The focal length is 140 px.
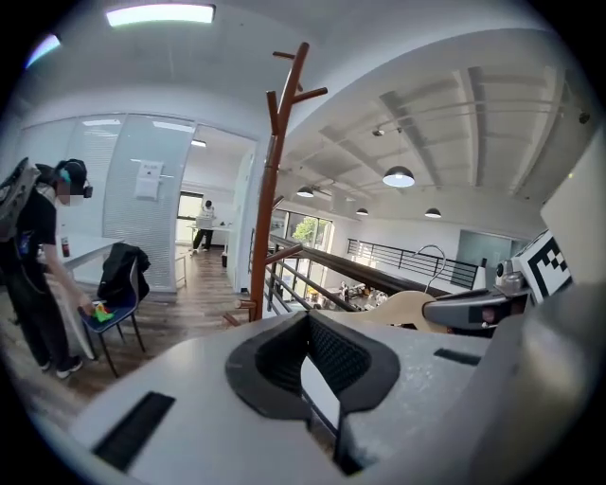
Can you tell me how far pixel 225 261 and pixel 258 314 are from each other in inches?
127.72

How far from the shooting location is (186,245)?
4192 mm

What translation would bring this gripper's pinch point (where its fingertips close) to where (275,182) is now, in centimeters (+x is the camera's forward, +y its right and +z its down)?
(19.9, -7.7, -18.7)

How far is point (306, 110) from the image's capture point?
1214 millimetres

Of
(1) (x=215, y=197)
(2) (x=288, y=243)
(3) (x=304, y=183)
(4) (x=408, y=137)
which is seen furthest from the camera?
(3) (x=304, y=183)

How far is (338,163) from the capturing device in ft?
14.389

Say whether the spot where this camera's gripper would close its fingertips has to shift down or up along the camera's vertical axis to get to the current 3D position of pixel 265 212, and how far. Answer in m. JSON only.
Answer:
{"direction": "up", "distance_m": 0.117}

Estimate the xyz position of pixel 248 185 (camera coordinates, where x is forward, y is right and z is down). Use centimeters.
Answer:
(202.0, -86.2, -84.8)

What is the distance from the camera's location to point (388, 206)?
578.9cm

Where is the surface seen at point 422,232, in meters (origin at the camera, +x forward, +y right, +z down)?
(4.790, 4.670, -0.333)

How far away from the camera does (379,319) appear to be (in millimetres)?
186

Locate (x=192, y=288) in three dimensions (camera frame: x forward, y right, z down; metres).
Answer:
(1.892, -1.799, 0.761)

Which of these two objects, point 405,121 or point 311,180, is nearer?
point 405,121

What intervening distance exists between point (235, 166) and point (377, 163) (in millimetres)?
4648

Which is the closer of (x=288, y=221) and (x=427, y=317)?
(x=427, y=317)

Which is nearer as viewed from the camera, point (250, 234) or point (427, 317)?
point (427, 317)

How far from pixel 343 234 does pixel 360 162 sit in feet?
13.325

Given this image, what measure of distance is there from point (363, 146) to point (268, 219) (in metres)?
4.216

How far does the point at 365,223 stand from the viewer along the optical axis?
6957 millimetres

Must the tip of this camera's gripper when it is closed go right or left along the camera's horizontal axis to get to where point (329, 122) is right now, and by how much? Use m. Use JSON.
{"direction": "right", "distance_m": 0.236}

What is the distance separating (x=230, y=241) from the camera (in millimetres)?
2687

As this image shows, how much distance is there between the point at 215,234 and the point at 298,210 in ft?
11.602

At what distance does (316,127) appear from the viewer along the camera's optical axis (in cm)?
128.4

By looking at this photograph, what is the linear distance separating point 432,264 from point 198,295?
23.128 feet

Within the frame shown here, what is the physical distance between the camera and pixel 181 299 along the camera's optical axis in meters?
1.526

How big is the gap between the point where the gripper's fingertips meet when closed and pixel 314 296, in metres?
7.644

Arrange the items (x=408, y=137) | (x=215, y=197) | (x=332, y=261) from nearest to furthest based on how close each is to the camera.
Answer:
(x=332, y=261)
(x=408, y=137)
(x=215, y=197)
